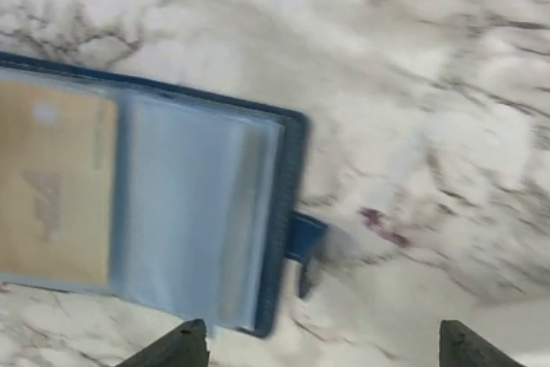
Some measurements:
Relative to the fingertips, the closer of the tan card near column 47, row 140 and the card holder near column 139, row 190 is the card holder.
